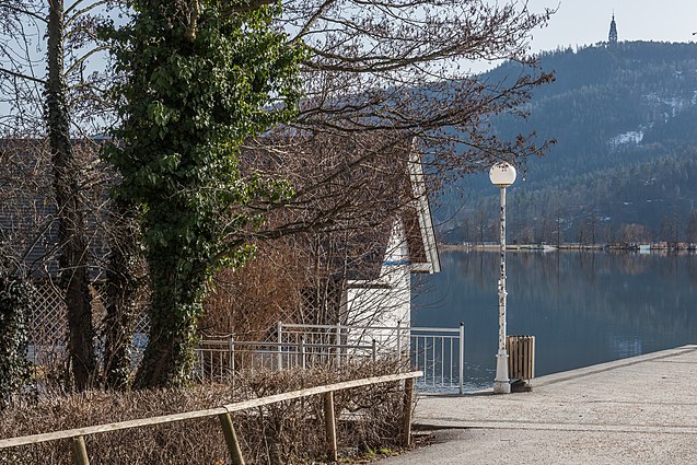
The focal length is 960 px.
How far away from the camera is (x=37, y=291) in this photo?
1657cm

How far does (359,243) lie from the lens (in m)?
22.6

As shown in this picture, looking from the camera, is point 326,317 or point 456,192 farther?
point 326,317

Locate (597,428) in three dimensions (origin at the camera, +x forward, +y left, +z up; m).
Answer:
(12.76, -3.34, -2.62)

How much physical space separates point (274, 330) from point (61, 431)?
39.1 feet

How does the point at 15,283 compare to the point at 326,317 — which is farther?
the point at 326,317

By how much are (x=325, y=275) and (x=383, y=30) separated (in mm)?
9287

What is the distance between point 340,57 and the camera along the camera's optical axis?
43.8ft

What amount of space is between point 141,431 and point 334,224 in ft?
17.3

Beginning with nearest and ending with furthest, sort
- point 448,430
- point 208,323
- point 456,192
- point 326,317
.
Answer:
point 448,430, point 456,192, point 208,323, point 326,317

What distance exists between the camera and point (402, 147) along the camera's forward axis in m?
13.7

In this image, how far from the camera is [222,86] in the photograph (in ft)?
40.2

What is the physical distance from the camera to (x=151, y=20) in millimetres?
12271

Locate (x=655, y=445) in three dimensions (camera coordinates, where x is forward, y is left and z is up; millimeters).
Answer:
(11526, -3724, -2584)

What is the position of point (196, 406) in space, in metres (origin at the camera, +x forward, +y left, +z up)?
(9.46, 1.49, -1.71)

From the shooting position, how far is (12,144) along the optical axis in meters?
13.1

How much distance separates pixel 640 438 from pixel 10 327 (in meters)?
8.87

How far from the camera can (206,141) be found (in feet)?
40.1

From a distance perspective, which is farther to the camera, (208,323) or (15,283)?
(208,323)

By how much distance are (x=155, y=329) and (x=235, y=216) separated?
1.83m

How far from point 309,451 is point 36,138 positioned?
5929 mm

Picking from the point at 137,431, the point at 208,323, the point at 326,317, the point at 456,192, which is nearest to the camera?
the point at 137,431

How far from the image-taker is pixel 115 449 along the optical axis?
8.69 metres
